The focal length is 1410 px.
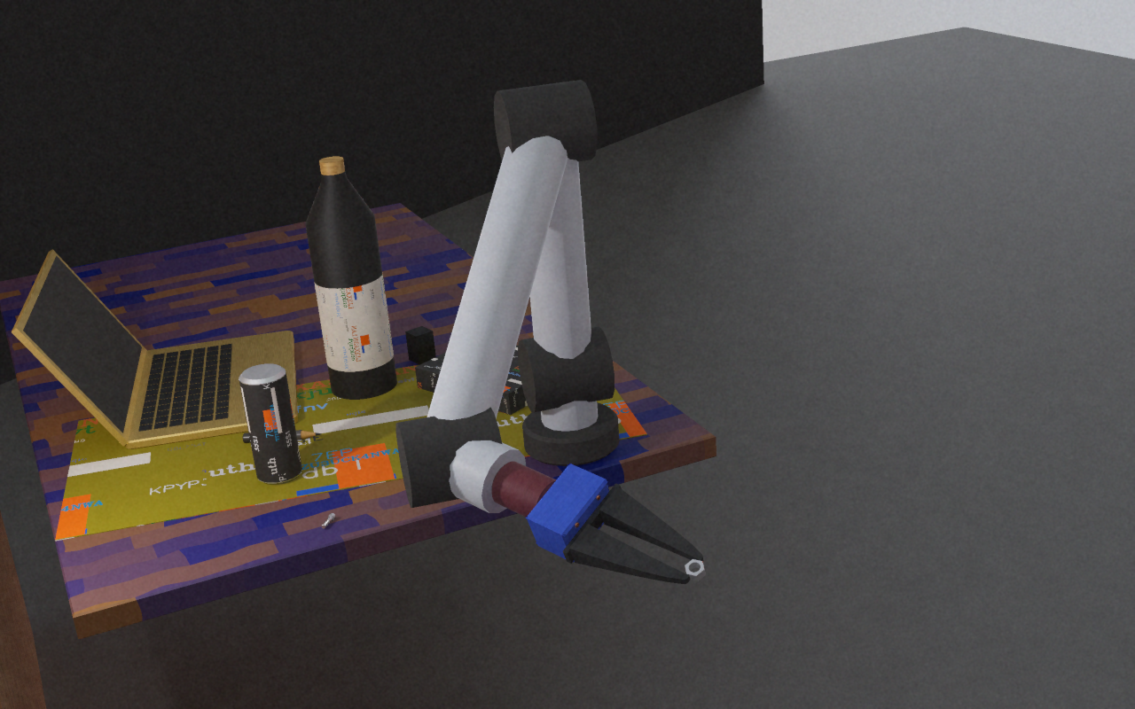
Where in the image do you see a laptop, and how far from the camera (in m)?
(136, 375), 1.937 m

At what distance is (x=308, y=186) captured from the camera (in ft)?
14.944

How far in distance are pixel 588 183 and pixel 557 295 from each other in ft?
12.163

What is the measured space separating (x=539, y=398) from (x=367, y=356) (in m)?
0.328

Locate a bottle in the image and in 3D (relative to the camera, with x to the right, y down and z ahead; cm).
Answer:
[349,288], at (-27.6, -8.4, 178.9)

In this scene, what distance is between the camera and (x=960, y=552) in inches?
105.62

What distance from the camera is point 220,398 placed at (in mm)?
1854

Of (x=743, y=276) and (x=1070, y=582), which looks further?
(x=743, y=276)

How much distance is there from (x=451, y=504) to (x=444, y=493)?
0.203 m

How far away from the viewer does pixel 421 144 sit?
16.120 feet

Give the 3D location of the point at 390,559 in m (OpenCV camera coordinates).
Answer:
(-0.354, 0.411, 2.824)

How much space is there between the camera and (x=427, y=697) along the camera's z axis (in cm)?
239.1

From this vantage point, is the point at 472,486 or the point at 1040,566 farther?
the point at 1040,566

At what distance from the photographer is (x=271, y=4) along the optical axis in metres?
4.308

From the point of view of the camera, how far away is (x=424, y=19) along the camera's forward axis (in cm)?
481.0

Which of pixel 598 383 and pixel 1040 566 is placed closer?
pixel 598 383

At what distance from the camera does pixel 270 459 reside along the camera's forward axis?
5.323ft

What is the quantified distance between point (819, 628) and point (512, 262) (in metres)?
1.301

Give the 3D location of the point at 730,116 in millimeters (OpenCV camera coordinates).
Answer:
(694, -1015, 6019)
